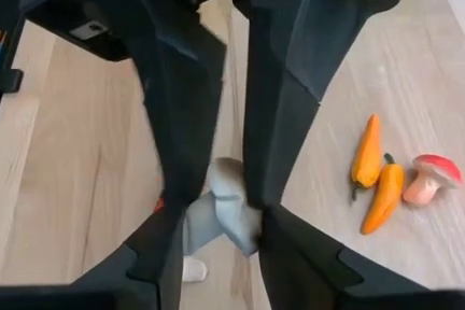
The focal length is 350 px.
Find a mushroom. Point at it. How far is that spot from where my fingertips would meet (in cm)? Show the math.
Where the fingertips would meet: pixel (225, 212), depth ≈ 10.9 cm
Mushroom: pixel (439, 175), depth ≈ 21.6 cm
Forward = object depth - fingertip depth = 21.6 - 10.9 = 10.7 cm
Right of the fingertips ≈ 14.5 cm
Down from the fingertips ≈ -0.4 cm
Distance = √(forward² + right² + down²) = √(10.7² + 14.5² + (-0.4)²) = 18.0 cm
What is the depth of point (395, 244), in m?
0.223
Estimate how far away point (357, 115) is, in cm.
26.8
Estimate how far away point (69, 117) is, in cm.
31.6
